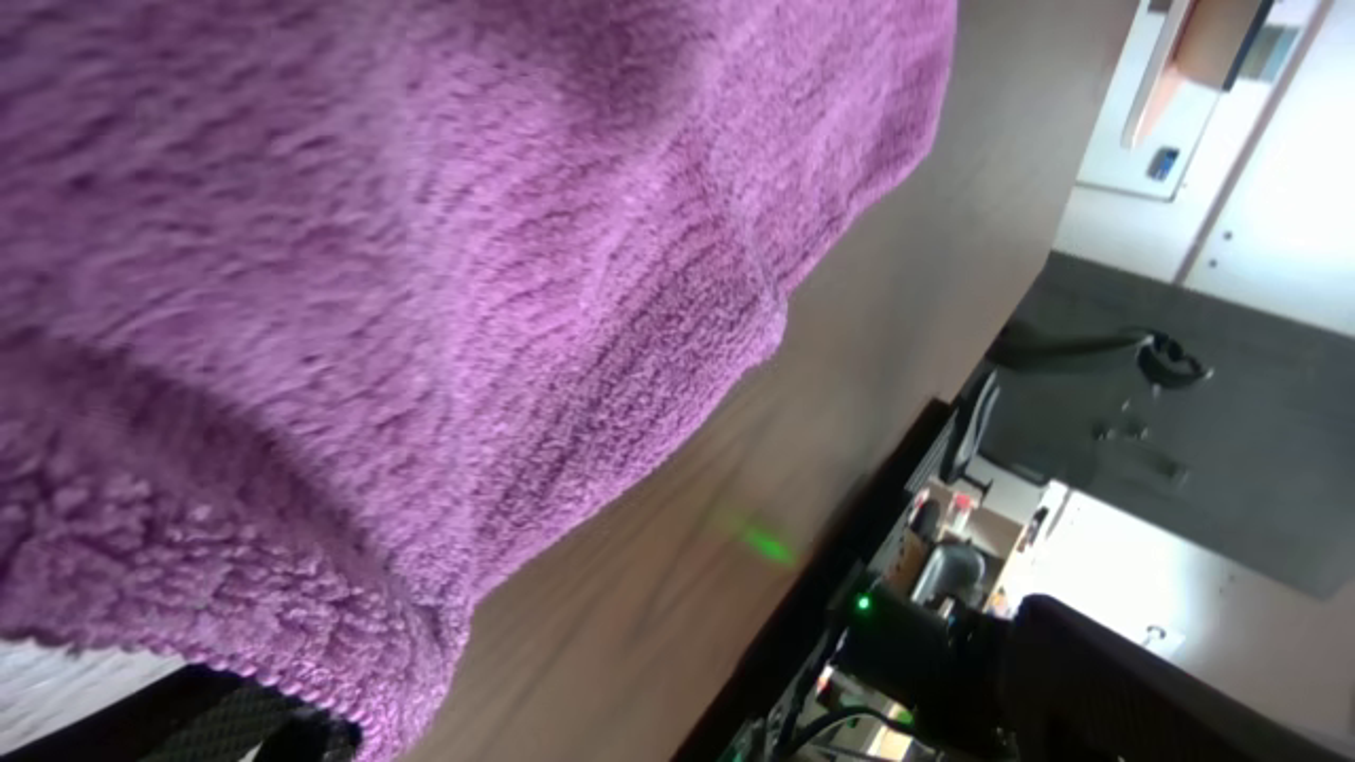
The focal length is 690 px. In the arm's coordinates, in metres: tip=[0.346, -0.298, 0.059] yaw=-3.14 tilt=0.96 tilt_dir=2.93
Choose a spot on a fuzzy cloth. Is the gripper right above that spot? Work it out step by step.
Fuzzy cloth: at (416, 233)
Where the gripper would land: (411, 453)
Error right in the image ≈ 0.012 m
Error up in the image ≈ 0.038 m
Image right, in the arm's axes = (cos(yaw), sin(yaw)) = (cos(-3.14), sin(-3.14)) = (-1.000, -0.002)
Image up, in the arm's axes = (-sin(yaw), cos(yaw)) = (0.002, -1.000)
Move = error right · image right + error up · image up = 0.012 · (-1.000, -0.002) + 0.038 · (0.002, -1.000) = (-0.012, -0.038) m
New position = tip + move = (0.346, -0.298) + (-0.012, -0.038) = (0.334, -0.336) m
Length of the move = √((-0.012)² + (-0.038)²) = 0.040 m
Lined up (within 0.02 m)? 0.040 ≥ 0.02, so no
